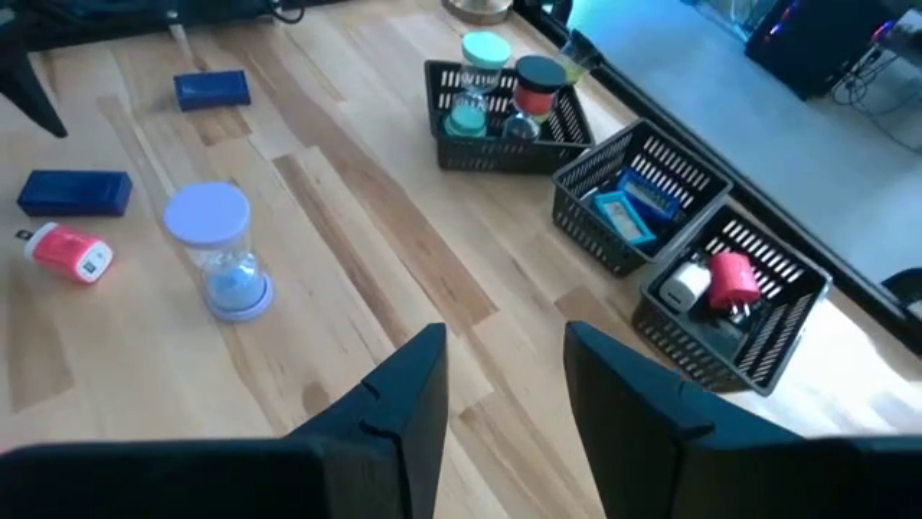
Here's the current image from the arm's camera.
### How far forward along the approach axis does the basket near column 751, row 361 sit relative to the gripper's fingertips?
8.8 in.

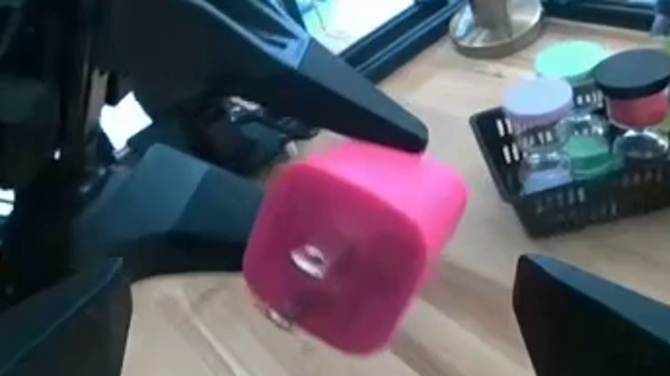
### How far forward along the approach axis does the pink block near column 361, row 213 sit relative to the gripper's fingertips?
0.6 in.

